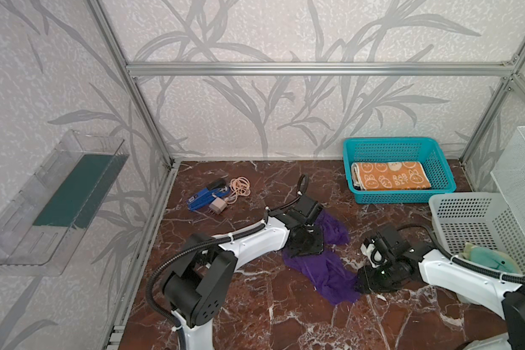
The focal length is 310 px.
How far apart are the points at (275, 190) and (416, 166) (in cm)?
54.4
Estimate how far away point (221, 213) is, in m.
1.085
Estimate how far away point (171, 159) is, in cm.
126.9
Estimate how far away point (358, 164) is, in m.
1.143
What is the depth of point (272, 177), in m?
1.198
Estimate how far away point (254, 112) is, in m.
1.128
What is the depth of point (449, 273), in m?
0.572
